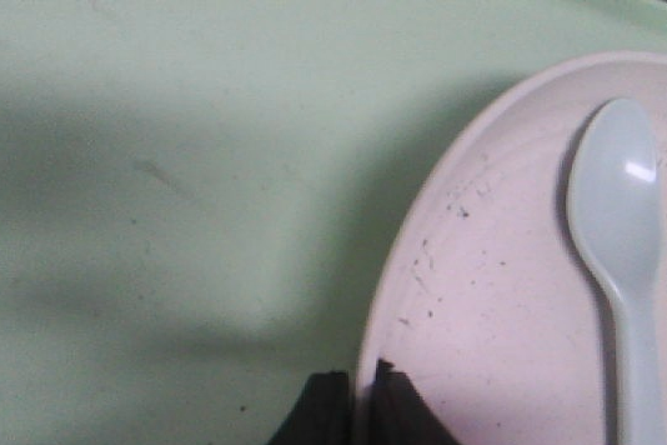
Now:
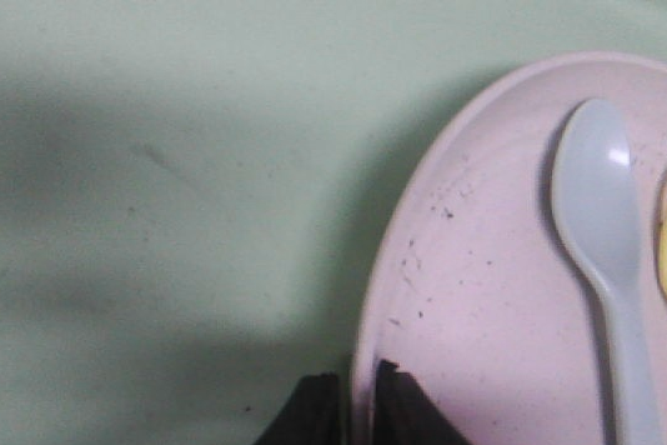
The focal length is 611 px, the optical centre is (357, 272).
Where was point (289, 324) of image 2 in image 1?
[282, 328]
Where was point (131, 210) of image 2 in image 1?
[132, 221]
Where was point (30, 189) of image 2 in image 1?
[37, 202]
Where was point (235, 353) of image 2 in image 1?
[231, 355]
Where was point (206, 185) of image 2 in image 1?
[203, 197]
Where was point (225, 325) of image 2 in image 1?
[221, 329]
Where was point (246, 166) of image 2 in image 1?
[241, 179]
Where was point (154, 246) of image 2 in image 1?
[153, 255]
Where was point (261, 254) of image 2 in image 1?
[256, 262]
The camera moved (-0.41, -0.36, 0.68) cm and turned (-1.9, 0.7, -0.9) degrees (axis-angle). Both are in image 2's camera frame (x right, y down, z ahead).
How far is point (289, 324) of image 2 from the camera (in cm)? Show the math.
Same point in image 1: (282, 328)
Lens distortion: small
With the camera's turn undone = (282, 328) rotated by (1.9, -0.7, 0.9) degrees = (274, 306)
Shift in y = 306 - 324 = -18 px
Pixels from centre = 306 - 272 = 34 px
Depth = (focal length * move down - pixels from centre * move ahead) / shift = (611 * (-0.36) - 34 * 0.68) / (-18) = (-219.96 - 23.12) / (-18) = -243.08 / (-18) = 13.5 cm
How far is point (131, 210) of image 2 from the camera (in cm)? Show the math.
Same point in image 1: (132, 221)
Lens distortion: small
With the camera's turn undone = (132, 221) rotated by (1.9, -0.7, 0.9) degrees = (124, 197)
Shift in y = 197 - 210 = -13 px
Pixels from centre = 197 - 272 = -75 px
Depth = (focal length * move down - pixels from centre * move ahead) / shift = (611 * (-0.36) - (-75) * 0.68) / (-13) = (-219.96 - (-51)) / (-13) = -168.96 / (-13) = 13.0 cm
